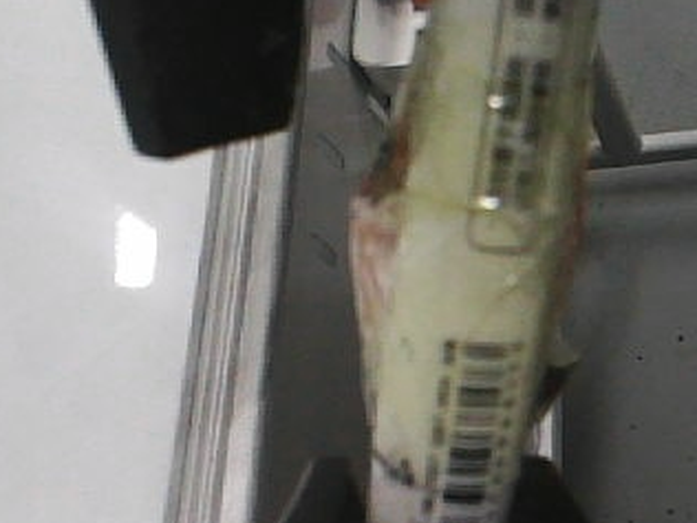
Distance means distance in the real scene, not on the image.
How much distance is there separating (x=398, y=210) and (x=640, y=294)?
1087 mm

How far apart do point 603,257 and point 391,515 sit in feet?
3.604

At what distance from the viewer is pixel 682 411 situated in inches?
42.32

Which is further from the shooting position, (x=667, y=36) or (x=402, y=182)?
(x=667, y=36)

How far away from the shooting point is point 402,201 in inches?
3.45

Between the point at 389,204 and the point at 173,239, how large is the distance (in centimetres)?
17.1

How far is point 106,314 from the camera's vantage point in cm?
24.3

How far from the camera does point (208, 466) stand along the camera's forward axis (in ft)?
0.791

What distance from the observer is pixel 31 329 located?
0.237 m

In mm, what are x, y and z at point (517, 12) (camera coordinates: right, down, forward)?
(13, -19, 82)

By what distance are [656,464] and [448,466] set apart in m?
1.036

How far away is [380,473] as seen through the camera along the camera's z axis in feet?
0.318

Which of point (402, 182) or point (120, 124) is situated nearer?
point (402, 182)

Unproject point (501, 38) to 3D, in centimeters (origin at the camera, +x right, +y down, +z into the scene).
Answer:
(1.2, -1.7, 8.3)

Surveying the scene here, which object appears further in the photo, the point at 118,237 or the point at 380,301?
the point at 118,237

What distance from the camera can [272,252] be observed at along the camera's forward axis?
0.257 m

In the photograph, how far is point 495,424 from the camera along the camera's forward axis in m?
0.093
